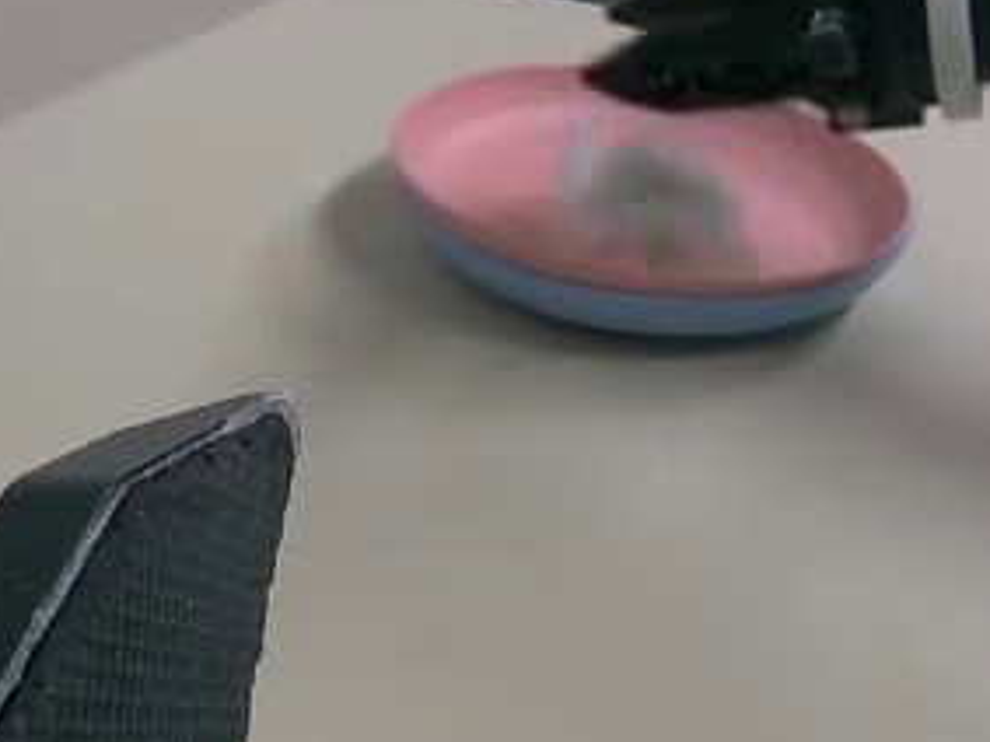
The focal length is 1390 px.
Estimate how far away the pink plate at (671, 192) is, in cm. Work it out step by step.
Actual span ≈ 18.3 cm
Endpoints: (398, 141), (903, 237)
Span in the image = √((903 − 398)² + (237 − 141)²) = 514 px
Depth = focal length × actual span ÷ span in the image = 1390 × 18.3 ÷ 514 = 49.5 cm
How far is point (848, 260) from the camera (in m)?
0.495
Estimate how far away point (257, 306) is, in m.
0.449
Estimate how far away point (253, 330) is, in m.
0.433
